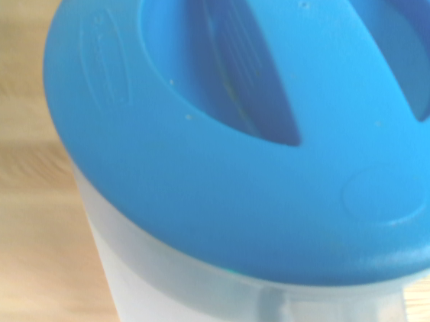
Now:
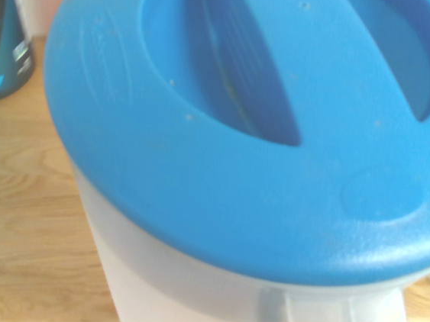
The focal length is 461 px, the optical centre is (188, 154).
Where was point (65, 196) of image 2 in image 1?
out of view
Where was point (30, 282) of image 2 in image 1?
out of view
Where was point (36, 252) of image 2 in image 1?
out of view
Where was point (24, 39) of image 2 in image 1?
out of view
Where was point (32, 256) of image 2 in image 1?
out of view
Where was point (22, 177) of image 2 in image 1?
out of view
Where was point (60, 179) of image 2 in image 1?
out of view
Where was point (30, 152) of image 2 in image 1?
out of view
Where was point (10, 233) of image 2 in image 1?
out of view
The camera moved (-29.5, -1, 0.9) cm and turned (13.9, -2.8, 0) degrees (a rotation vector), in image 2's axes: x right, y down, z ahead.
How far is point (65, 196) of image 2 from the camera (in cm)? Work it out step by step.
In image 1: out of view, so can't triangulate
Depth ≈ 47.8 cm
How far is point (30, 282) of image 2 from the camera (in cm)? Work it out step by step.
In image 1: out of view, so can't triangulate
Depth ≈ 41.6 cm
